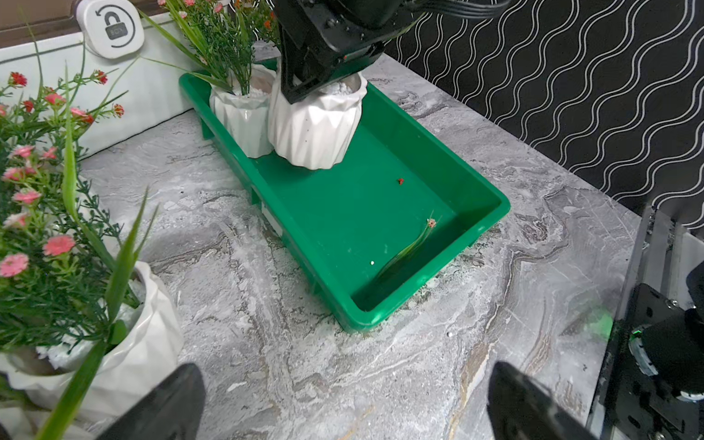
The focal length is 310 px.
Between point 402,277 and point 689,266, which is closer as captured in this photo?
point 402,277

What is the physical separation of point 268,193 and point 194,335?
0.441ft

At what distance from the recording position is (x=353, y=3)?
18.5 cm

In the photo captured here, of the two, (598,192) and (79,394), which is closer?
(79,394)

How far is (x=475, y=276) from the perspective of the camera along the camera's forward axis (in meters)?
0.369

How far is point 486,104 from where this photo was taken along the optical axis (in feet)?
2.092

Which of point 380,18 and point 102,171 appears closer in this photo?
point 380,18

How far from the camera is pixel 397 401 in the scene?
27.2cm

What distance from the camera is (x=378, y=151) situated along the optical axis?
465 mm

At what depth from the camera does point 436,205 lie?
42.3 centimetres

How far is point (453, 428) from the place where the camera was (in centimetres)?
26.9

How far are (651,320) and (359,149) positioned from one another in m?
0.411

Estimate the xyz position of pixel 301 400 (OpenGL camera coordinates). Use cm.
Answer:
(-4.2, -13.9, -25.7)

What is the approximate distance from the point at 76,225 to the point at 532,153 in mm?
625

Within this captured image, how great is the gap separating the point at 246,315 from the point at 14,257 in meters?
0.173

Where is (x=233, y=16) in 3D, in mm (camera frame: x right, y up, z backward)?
(-145, 232, -366)

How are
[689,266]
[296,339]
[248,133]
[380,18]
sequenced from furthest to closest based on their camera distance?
[689,266], [248,133], [296,339], [380,18]

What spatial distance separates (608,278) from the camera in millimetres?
412

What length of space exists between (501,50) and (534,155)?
7.70 inches

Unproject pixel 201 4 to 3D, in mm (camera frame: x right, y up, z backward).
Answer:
(-154, 206, -305)

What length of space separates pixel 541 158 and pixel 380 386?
483 millimetres

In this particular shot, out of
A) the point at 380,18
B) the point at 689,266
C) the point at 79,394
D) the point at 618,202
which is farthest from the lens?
the point at 618,202

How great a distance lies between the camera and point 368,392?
0.272m
